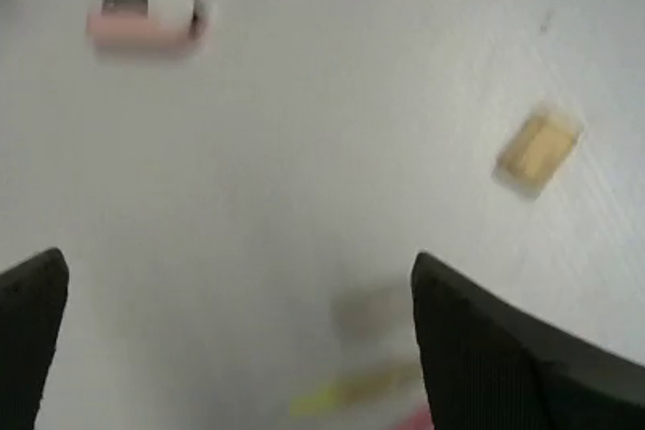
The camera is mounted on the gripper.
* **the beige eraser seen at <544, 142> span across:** 2.5 centimeters
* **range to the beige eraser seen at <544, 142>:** 29.0 centimeters
